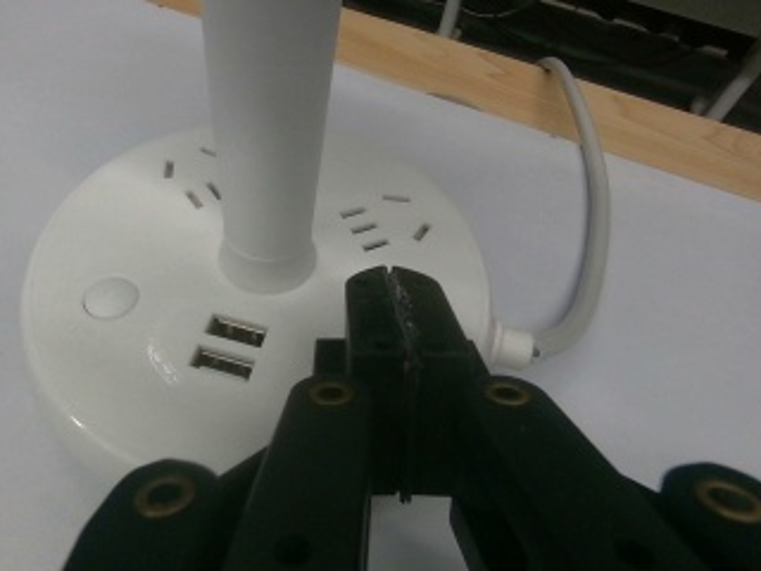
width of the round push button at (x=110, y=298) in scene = 0.012m.
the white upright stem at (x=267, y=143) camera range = 0.095m.
